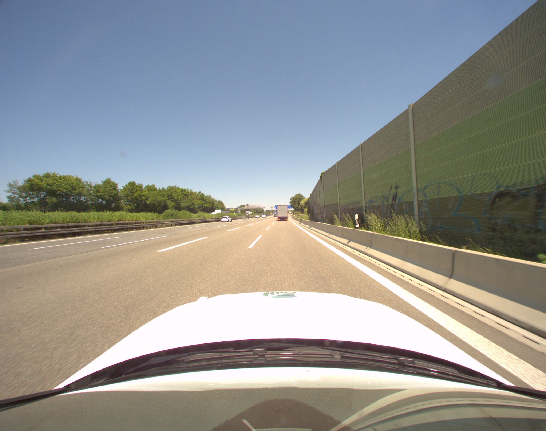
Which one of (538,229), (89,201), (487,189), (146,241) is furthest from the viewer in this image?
(89,201)

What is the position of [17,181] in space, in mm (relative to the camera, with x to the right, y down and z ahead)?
(-41174, -5198, 32393)

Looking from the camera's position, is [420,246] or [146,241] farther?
[146,241]

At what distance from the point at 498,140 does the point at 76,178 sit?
193 feet

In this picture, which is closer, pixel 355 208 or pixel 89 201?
pixel 355 208

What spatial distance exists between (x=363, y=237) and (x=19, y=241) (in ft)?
73.0

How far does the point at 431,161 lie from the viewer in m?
6.72

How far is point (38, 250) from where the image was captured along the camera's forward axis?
10484 millimetres

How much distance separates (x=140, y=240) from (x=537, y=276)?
17594 millimetres

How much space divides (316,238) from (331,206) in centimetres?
509

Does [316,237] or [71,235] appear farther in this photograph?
[71,235]

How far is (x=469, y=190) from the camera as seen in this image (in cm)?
545

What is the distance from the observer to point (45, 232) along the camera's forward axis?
49.0ft

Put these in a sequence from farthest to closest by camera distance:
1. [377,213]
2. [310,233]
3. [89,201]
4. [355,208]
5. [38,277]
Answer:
[89,201], [310,233], [355,208], [377,213], [38,277]

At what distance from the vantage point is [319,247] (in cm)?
961

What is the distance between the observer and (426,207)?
278 inches

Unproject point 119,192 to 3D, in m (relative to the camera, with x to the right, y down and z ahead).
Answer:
(-45.01, -6.29, 58.65)

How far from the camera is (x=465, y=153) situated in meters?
5.50

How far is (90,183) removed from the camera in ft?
153

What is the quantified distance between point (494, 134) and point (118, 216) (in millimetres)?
28512

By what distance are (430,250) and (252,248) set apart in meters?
6.69

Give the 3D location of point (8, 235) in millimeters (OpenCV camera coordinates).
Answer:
(-16993, 1334, 12953)

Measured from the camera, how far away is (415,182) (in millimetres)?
7471
